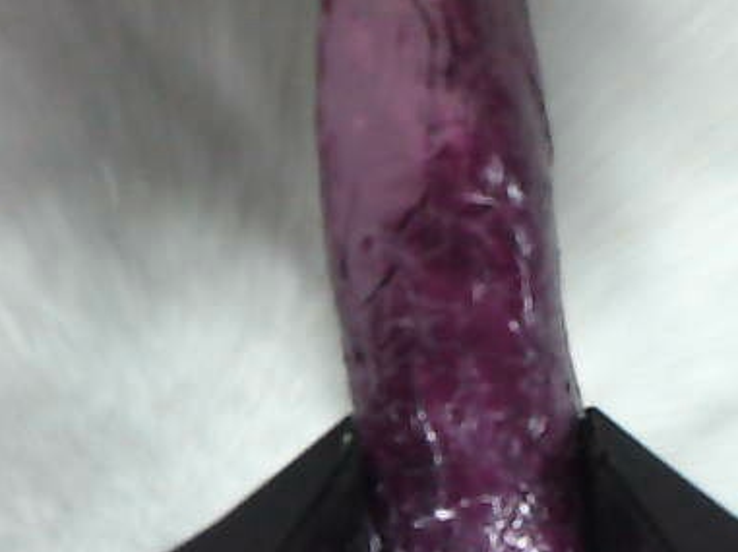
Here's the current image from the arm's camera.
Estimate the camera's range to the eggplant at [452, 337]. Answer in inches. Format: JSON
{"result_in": 4.0}
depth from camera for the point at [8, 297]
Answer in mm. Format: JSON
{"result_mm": 178}
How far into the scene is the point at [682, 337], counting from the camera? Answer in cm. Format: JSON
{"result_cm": 17.4}
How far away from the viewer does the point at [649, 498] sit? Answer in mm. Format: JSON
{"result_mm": 98}
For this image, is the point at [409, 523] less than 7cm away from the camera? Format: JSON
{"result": false}
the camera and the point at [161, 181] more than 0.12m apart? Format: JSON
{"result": true}
